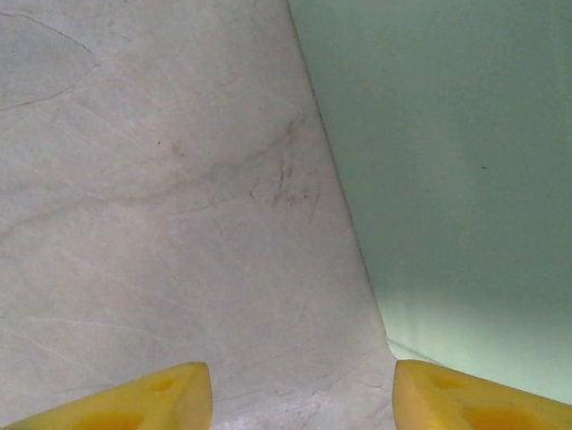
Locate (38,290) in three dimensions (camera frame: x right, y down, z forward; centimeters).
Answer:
(-10.4, 3.2, 18.3)

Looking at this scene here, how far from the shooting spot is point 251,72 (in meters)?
0.224

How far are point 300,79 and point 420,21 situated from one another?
0.319 feet

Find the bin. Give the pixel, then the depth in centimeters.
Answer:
(503, 151), 14.0 centimeters

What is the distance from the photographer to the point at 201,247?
8.48 inches

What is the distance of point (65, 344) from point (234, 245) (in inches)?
3.42

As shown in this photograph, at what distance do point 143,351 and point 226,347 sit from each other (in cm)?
4.1

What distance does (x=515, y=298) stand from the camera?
16.2 cm

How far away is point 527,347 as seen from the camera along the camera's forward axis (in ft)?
0.552

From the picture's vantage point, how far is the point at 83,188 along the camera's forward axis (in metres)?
0.190

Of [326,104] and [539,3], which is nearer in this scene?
[539,3]

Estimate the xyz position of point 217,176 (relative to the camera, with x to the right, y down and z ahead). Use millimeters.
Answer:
(-34, -19, 218)

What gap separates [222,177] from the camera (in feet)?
0.719

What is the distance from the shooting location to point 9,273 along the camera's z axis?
0.178 m

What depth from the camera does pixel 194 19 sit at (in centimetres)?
20.9

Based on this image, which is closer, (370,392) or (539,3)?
(539,3)

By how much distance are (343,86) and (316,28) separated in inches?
1.30

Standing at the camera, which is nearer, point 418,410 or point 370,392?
point 418,410
